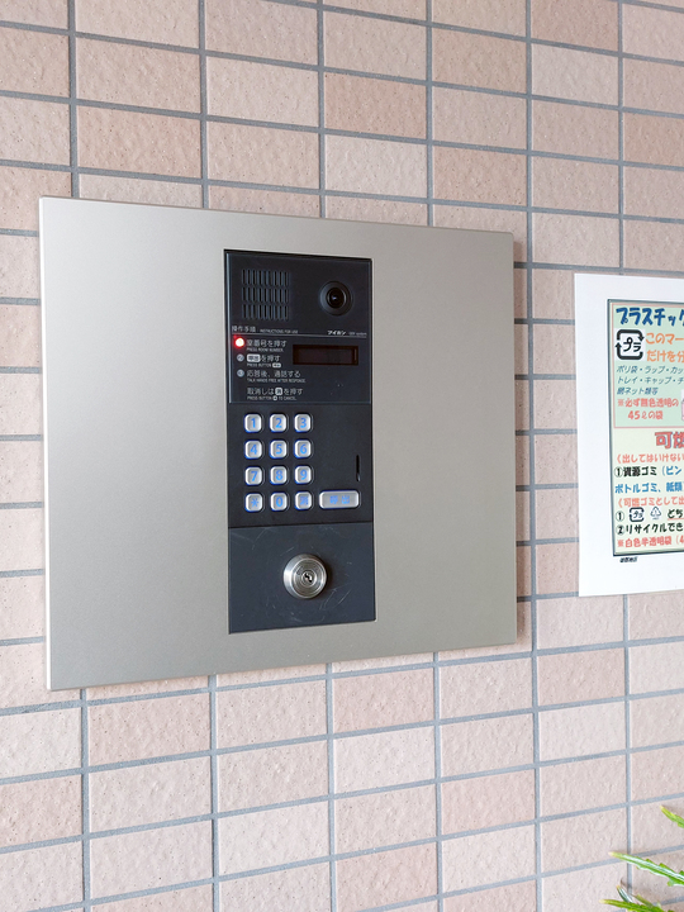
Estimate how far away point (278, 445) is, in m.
0.68
